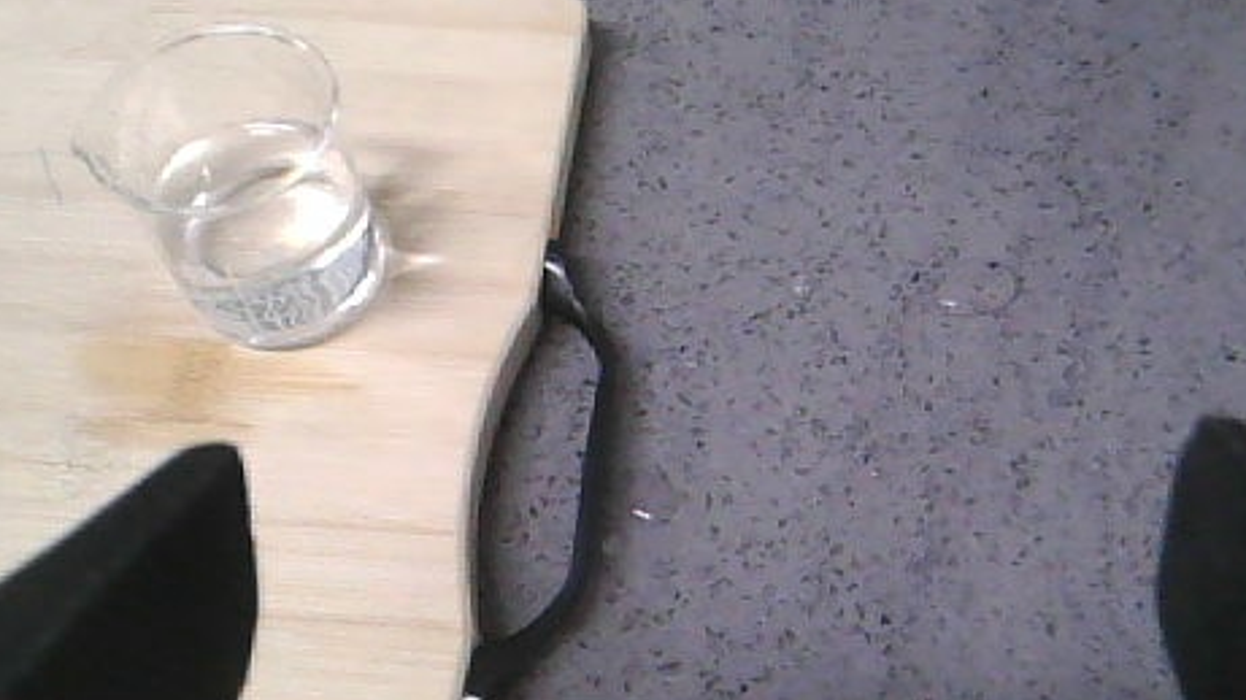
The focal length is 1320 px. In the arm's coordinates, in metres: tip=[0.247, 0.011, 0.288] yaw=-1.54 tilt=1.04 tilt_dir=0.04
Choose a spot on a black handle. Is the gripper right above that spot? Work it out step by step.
Black handle: pixel (501, 660)
Spot straight below the gripper: below the image
Error right in the image ≈ -0.051 m
Error up in the image ≈ 0.045 m
Image right, in the arm's axes = (cos(yaw), sin(yaw)) = (cos(-1.54), sin(-1.54)) = (0.031, -1.000)
Image up, in the arm's axes = (-sin(yaw), cos(yaw)) = (1.000, 0.031)
Move = error right × image right + error up × image up = -0.051 × (0.031, -1.000) + 0.045 × (1.000, 0.031) = (0.043, 0.052) m
Target = tip + move = (0.247, 0.011) + (0.043, 0.052) = (0.290, 0.063) m
Distance to move = √(0.043² + 0.052²) = 0.067 m
Lined up (within 0.02 m)? 0.067 ≥ 0.02, so no
